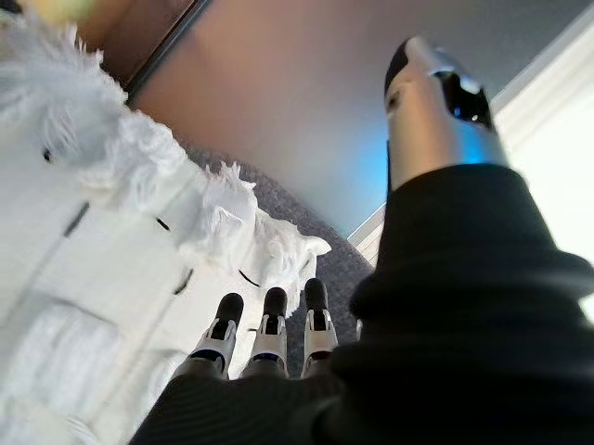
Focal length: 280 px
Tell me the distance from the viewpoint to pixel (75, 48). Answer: Close to 238 mm.
